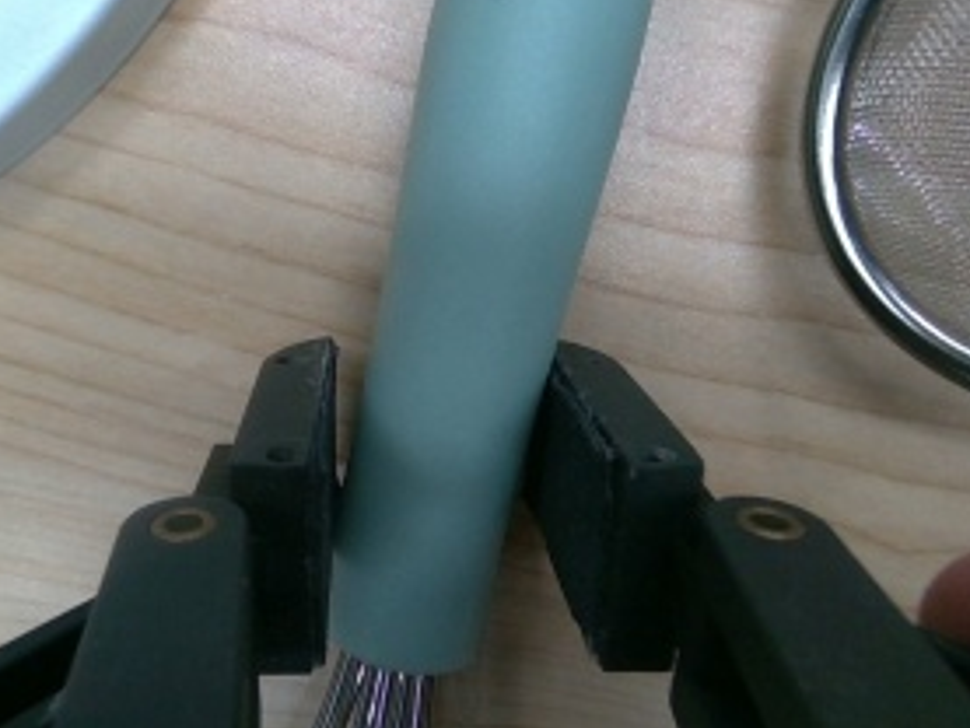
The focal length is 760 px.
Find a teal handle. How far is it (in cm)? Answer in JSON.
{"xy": [537, 19], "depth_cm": 7.0}
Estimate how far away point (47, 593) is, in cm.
12.1
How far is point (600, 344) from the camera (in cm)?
10.9
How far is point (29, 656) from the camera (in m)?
0.064
